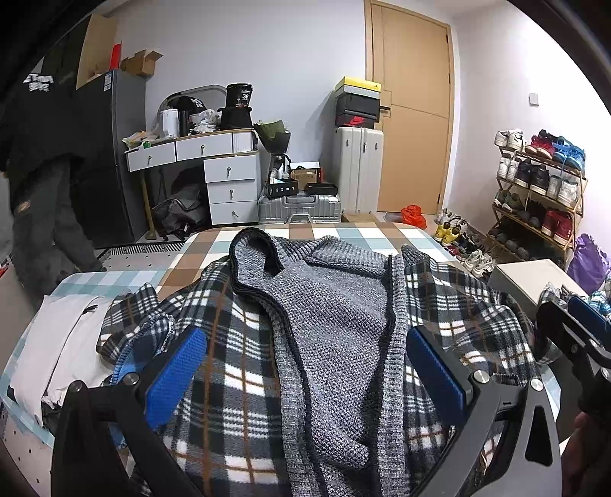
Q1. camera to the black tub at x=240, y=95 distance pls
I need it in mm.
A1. 1090 mm

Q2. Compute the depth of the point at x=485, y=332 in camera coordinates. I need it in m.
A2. 0.226 m

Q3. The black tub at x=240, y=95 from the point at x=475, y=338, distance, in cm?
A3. 149.4 cm

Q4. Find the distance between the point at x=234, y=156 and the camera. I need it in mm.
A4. 1264 mm

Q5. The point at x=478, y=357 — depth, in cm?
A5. 19.8 cm

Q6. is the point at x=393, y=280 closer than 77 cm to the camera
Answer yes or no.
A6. yes

